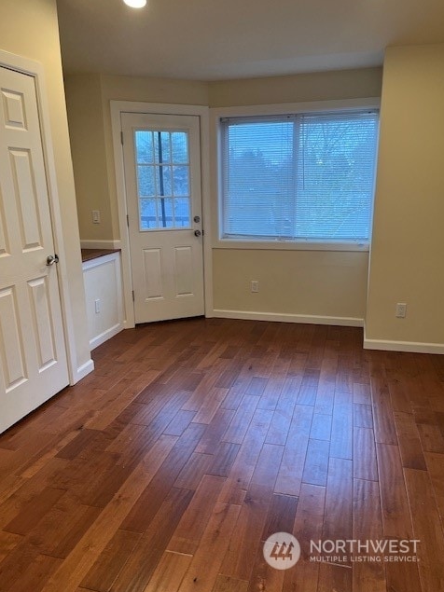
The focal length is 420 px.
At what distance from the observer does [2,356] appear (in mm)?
2397

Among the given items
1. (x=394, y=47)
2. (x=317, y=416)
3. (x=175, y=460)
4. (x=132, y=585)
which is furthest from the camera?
(x=394, y=47)

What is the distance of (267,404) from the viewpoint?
277cm

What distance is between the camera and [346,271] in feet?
13.5

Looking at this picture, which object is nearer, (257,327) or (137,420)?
(137,420)

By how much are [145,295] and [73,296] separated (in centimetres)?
134

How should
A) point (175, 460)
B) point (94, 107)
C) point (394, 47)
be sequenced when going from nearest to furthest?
point (175, 460) < point (394, 47) < point (94, 107)

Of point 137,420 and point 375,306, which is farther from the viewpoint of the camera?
point 375,306

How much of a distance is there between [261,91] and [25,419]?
11.2ft

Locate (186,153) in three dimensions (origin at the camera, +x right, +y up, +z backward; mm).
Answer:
(-353, 1405, -4163)

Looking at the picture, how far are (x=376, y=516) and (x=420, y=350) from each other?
2.06 m

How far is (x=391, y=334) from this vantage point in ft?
11.8

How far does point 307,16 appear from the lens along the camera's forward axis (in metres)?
2.63

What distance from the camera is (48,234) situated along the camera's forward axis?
2700 millimetres

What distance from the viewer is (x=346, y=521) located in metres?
1.79

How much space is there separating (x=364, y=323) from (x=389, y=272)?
75 centimetres

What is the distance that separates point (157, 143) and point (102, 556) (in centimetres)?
345

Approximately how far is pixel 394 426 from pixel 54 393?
2191mm

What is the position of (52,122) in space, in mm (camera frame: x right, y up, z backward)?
(-1078, 1104, -2693)

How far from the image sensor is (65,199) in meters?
2.86

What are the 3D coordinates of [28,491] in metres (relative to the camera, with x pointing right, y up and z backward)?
(-0.92, -0.93, -2.00)

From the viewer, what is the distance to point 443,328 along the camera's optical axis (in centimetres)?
348

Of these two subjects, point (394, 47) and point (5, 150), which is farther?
point (394, 47)
